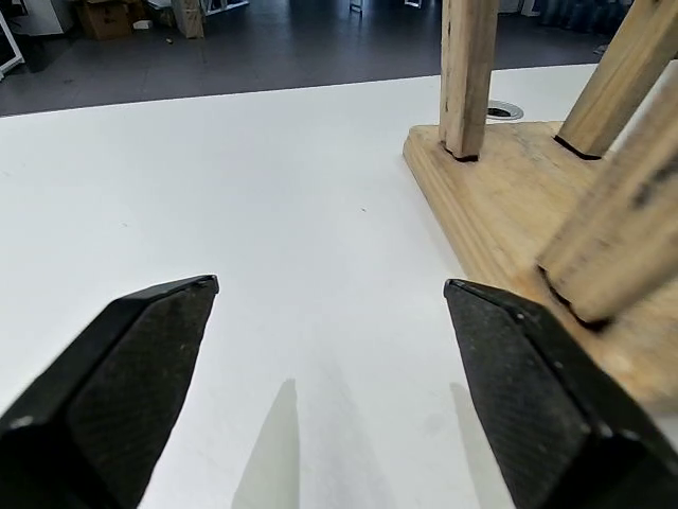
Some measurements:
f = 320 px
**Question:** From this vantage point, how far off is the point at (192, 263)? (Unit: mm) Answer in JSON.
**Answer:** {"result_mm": 178}

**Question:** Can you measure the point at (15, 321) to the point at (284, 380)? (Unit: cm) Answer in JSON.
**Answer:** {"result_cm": 13.2}

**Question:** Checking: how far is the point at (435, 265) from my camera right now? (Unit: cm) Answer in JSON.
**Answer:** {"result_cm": 18.4}

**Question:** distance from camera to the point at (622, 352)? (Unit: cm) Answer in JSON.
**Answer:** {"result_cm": 12.0}

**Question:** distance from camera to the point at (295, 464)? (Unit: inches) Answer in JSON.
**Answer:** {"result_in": 4.4}

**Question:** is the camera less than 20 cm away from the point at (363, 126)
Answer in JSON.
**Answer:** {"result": false}

